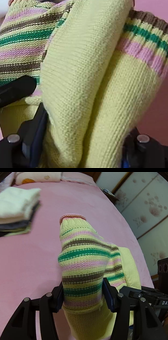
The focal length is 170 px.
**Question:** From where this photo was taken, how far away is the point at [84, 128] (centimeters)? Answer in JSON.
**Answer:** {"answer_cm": 9.3}

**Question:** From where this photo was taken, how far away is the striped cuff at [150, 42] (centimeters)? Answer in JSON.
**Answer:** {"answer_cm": 9.2}

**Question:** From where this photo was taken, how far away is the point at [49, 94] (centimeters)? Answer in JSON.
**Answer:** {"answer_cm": 10.2}

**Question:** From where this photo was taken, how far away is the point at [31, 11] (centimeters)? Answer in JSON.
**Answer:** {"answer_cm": 14.1}

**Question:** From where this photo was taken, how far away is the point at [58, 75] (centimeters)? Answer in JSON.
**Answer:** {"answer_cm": 10.2}

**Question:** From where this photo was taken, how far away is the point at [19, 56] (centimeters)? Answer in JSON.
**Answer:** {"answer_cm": 13.7}

